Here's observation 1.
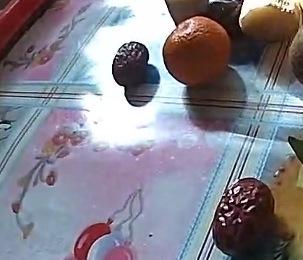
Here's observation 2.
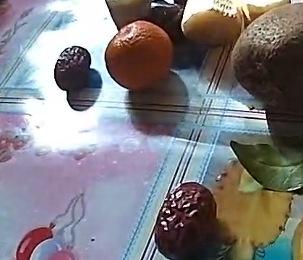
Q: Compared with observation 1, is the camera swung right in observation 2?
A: yes
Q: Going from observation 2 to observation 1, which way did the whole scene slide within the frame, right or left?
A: right
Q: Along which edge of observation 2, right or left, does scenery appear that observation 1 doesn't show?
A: right
